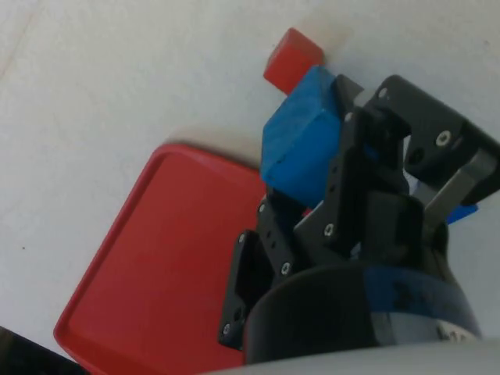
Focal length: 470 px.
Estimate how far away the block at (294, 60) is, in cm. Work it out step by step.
True size ≈ 3.9 cm
Edges: (276, 86), (310, 40)
Apparent size = √((310 − 276)² + (86 − 40)²) = 57 px
Depth = focal length × true size / apparent size = 470 × 3.9 / 57 = 32.2 cm
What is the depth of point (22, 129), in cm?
40.4
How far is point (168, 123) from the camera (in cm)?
37.9
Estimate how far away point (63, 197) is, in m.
0.447
